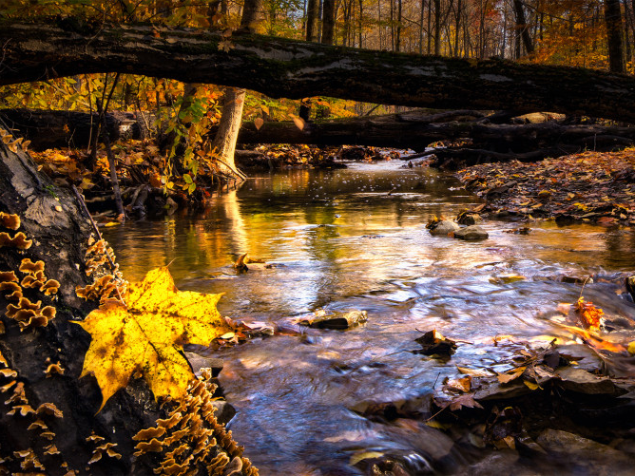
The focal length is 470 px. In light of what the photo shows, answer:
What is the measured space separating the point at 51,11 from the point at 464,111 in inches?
424

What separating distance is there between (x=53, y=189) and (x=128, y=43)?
143 inches

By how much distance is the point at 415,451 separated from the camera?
1777mm

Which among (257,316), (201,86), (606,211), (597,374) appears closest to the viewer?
(597,374)

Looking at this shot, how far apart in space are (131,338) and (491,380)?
163 centimetres

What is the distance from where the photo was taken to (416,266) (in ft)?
13.8

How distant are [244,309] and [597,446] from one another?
2149 millimetres

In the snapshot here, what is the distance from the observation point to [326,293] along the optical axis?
11.6ft

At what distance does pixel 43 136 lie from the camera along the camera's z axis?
324 inches

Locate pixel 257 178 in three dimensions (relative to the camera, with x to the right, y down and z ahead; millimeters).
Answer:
(-1721, -1708, 13561)

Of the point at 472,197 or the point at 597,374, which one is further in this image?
the point at 472,197

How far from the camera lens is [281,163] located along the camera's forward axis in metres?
17.9

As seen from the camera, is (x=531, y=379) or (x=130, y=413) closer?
(x=130, y=413)

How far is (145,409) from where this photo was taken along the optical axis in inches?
39.6

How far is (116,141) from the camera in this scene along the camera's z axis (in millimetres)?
9399

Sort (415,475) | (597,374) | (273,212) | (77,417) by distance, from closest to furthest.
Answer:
(77,417) → (415,475) → (597,374) → (273,212)

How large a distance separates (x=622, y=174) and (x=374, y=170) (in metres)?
8.18

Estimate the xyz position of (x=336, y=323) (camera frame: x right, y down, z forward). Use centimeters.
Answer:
(12, 52, 287)

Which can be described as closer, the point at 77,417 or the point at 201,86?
the point at 77,417

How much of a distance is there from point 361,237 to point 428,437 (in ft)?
12.7

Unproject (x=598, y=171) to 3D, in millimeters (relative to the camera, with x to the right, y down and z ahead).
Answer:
(4848, -1148, 8157)

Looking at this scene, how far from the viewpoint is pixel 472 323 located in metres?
2.85

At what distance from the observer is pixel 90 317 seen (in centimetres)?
98
